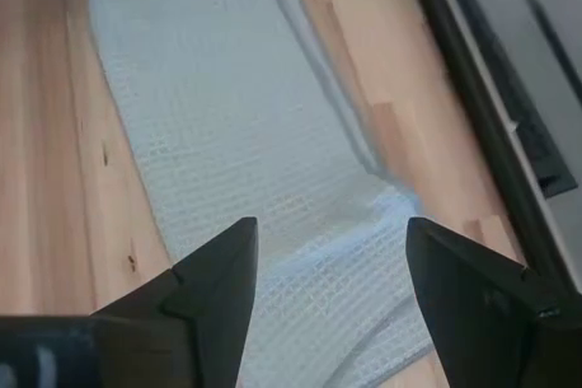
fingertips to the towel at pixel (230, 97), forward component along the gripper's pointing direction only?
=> 23 centimeters
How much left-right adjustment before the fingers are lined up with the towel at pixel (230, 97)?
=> 6 centimeters left
